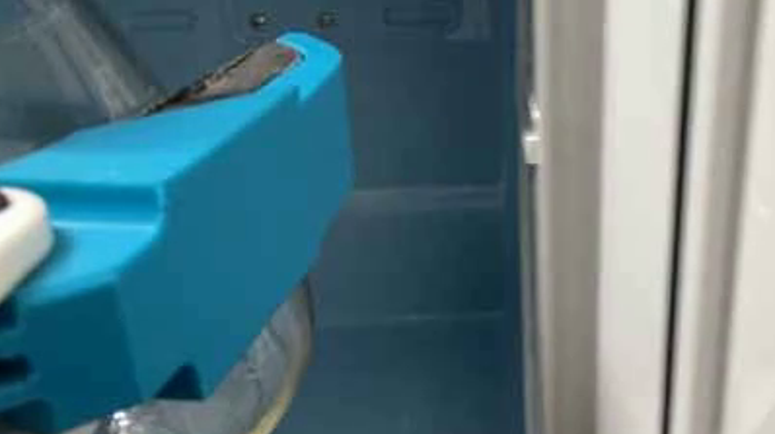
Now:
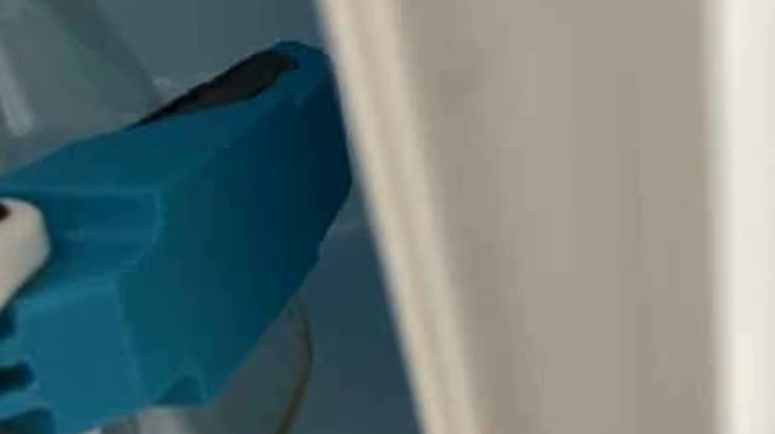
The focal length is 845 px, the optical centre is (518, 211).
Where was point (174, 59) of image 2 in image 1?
[333, 228]
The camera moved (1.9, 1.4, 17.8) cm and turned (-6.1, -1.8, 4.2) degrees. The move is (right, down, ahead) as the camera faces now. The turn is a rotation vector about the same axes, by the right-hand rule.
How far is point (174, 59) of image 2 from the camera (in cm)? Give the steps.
Match in image 1: (333, 228)
Lens distortion: small
Without the rotation = (333, 228) rotated by (6.1, 1.8, -4.2) degrees = (359, 151)
Shift in x = 359 - 174 = 185 px
Pixels from centre = 359 - 518 = -159 px
Depth = (focal length × move right - pixels from centre × move ahead) / shift = (845 × 1.9 - (-159) × 17.8) / 185 = (1605.5 - (-2830.2)) / 185 = 4435.7 / 185 = 24.0 cm
